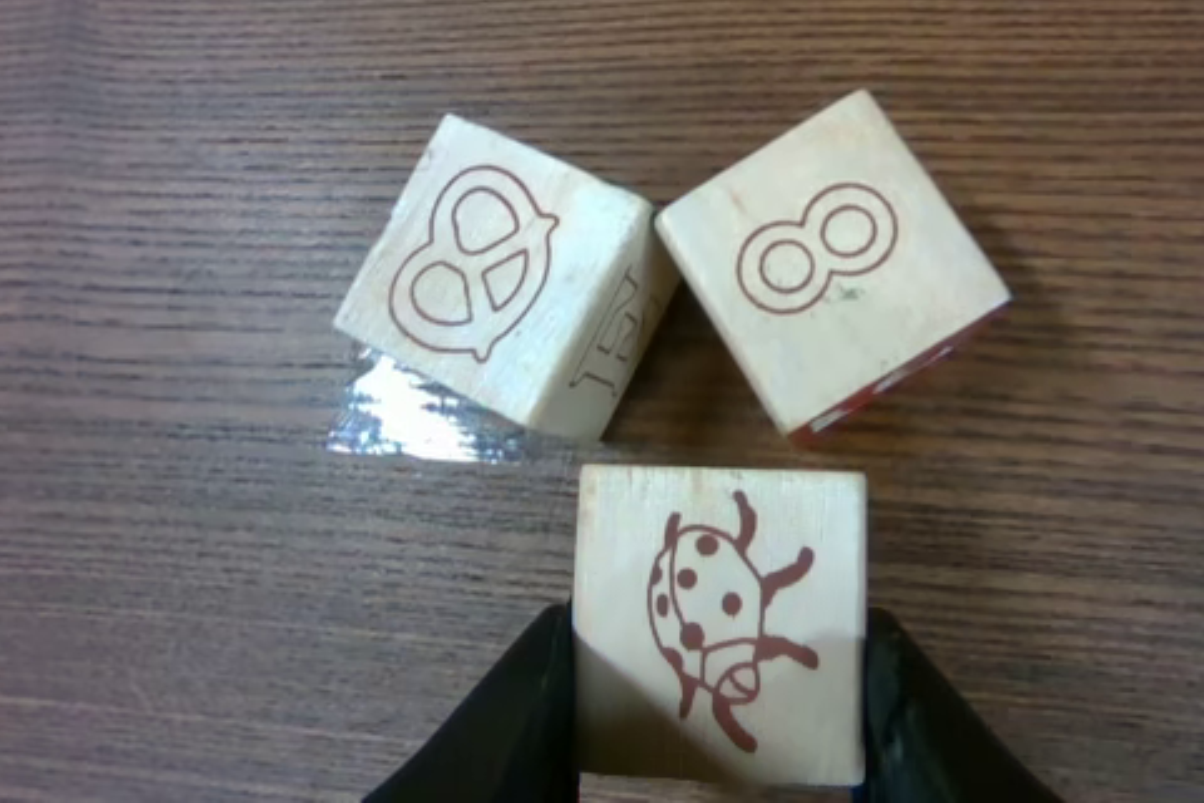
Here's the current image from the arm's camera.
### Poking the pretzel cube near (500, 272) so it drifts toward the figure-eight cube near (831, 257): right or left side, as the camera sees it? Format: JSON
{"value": "left"}

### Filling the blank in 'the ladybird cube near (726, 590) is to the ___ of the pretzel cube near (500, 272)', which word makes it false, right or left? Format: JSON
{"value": "left"}

